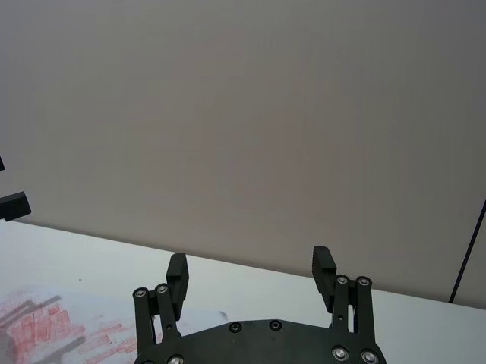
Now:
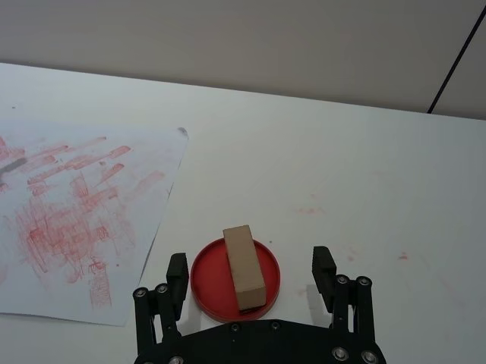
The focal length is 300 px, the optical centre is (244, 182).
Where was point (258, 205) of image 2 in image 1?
out of view
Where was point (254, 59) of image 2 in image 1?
[287, 247]
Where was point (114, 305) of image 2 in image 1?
out of view
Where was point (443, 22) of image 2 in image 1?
[445, 231]
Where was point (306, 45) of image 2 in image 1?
[331, 240]
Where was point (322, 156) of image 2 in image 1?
hidden
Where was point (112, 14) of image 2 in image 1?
[174, 207]
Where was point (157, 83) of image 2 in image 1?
[201, 260]
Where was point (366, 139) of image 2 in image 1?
[393, 332]
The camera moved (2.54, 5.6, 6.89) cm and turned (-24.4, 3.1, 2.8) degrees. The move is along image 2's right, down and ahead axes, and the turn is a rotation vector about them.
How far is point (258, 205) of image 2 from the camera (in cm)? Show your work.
In image 1: out of view, so can't triangulate
Estimated depth: about 27.0 cm
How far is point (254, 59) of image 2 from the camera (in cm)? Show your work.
In image 1: (287, 247)
Lens distortion: small
Without the rotation = (287, 247) rotated by (24.4, -3.1, -2.8) degrees = (270, 116)
Shift in y = 116 - 59 = 57 px
Pixels from centre = 116 - 182 = -66 px
Depth = (focal length * move down - pixels from centre * move ahead) / shift = (300 * 5.6 - (-66) * 6.89) / 57 = (1680 - (-454.74)) / 57 = 2134.74 / 57 = 37.5 cm
